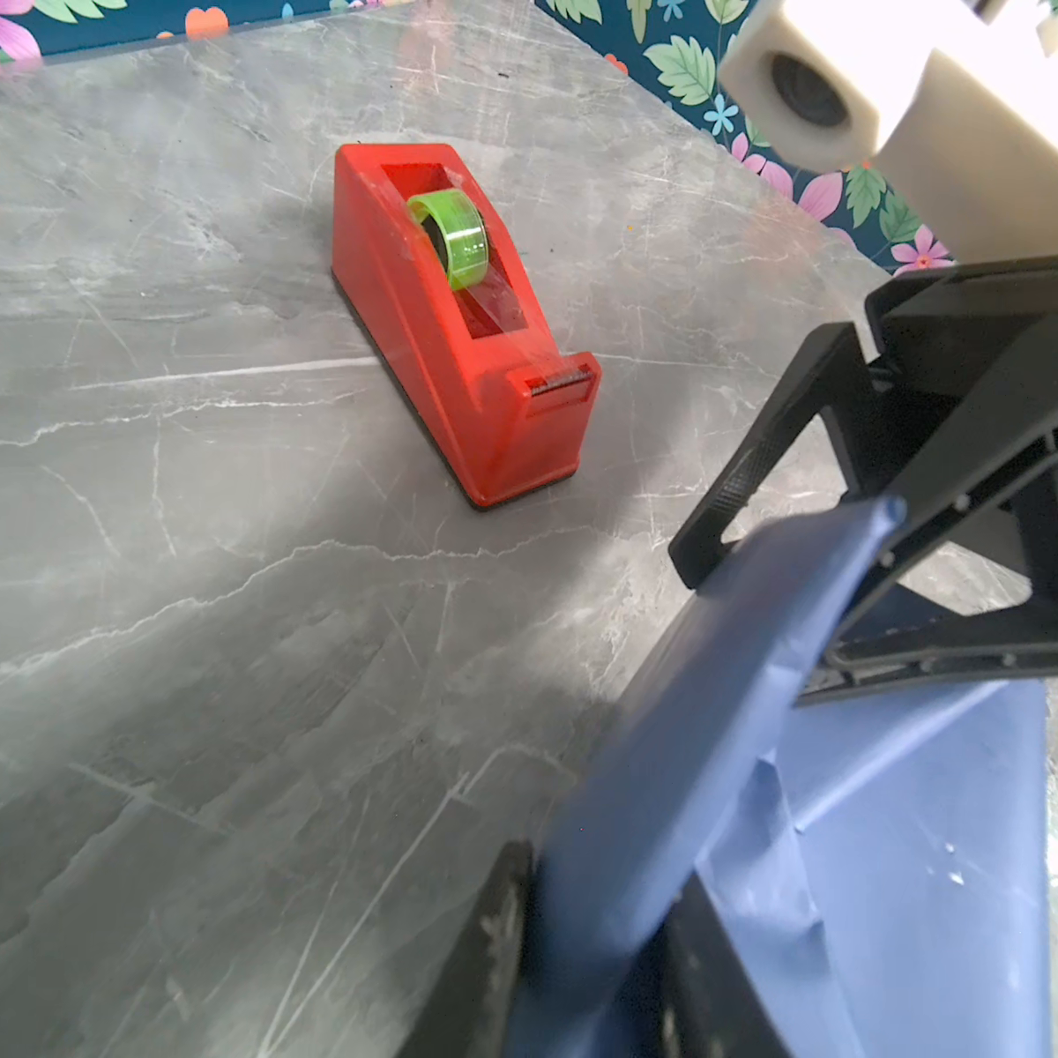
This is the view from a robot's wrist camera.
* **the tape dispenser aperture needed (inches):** 3
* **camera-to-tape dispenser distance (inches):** 10
